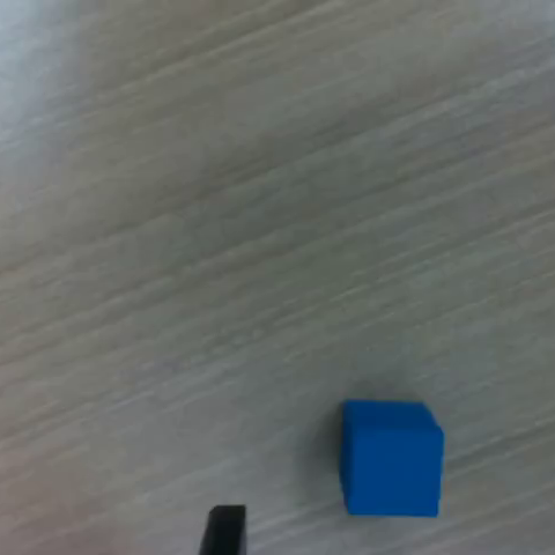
Prompt: Do you know how wide the blue cube at 393,457 is? Report lengths in centimetres. Answer in a sentence.
Response: The real-world width of the blue cube at 393,457 is close to 3.0cm.

Prompt: What's the distance from my viewpoint to the blue cube at 393,457? Report lengths in centimetres. Answer in a sentence.
Response: From where the picture was taken, the blue cube at 393,457 is about 19.5cm away.

